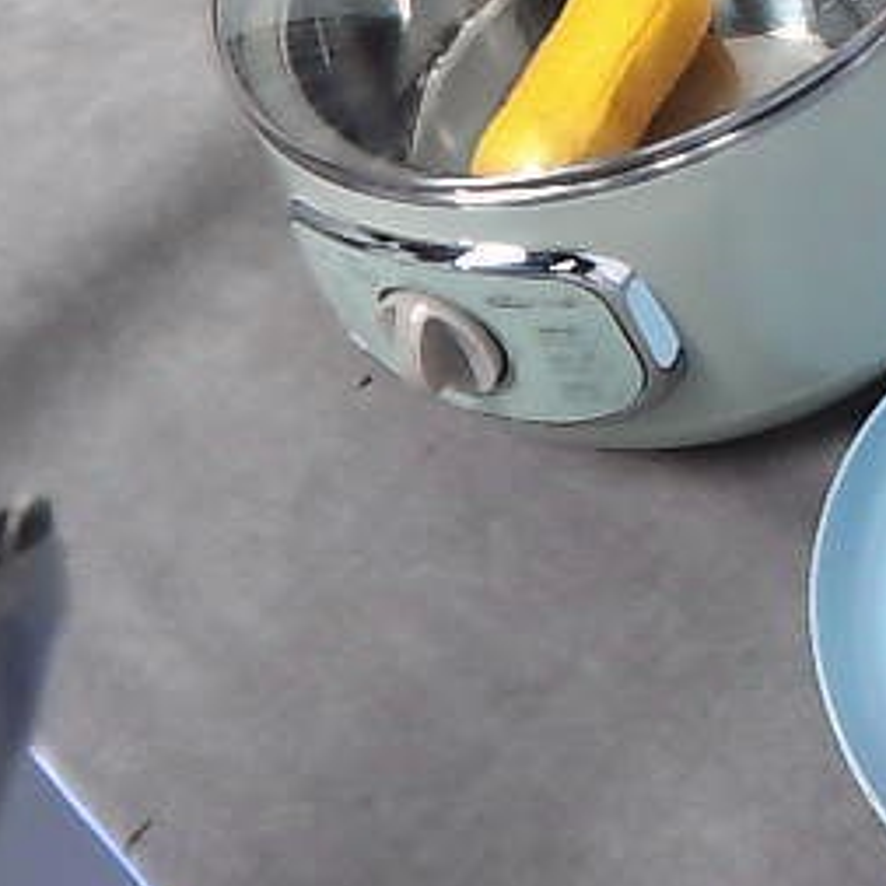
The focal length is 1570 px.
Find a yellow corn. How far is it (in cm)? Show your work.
Position in the image: (621, 40)
Opposite edges: (546, 39), (655, 108)
Size in pixels = √((655 − 546)² + (108 − 39)²) = 129 px
True size ≈ 4.1 cm
Distance = focal length × true size ÷ size in pixels = 1570 × 4.1 ÷ 129 = 49.9 cm
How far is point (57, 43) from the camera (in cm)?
73.4
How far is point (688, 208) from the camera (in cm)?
39.1
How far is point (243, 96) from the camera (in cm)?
45.9
